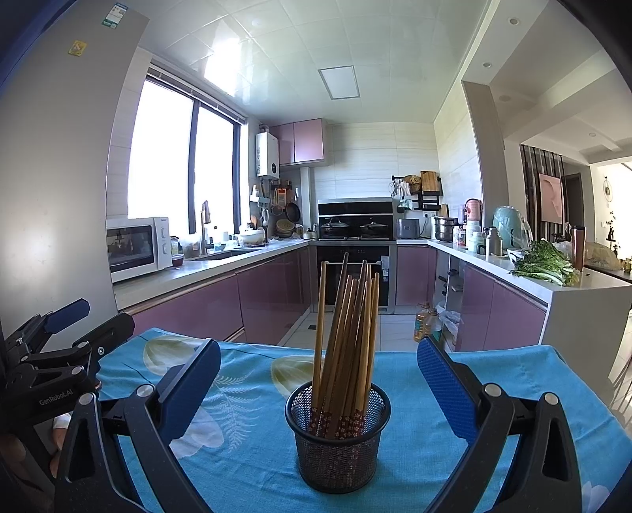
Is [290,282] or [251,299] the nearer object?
[251,299]

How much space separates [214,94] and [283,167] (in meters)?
1.31

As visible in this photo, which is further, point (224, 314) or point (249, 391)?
point (224, 314)

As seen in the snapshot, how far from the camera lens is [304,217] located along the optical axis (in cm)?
294.4

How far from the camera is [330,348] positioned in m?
0.23

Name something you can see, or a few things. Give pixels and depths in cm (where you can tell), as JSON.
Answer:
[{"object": "blue flowered tablecloth", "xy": [427, 453], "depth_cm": 19.2}, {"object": "grey fridge wall", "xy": [51, 177]}, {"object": "microwave", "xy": [134, 246], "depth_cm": 77.1}, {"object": "black mesh holder", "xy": [338, 438]}]

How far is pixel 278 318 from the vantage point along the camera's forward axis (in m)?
1.80

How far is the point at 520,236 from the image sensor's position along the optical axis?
3.867 feet

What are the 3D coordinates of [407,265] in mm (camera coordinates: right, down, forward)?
(899, -84, 2296)

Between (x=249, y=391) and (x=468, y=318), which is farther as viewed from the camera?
(x=468, y=318)

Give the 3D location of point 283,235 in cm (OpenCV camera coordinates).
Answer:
(-39.7, -45.0, 283.7)

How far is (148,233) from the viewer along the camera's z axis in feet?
2.74

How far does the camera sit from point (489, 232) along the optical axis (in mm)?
1107

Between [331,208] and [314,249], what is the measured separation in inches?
24.61

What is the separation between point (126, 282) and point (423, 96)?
2.73 m

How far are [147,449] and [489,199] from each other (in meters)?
2.00

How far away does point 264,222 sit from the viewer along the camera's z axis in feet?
8.11

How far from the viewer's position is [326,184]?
2.87m
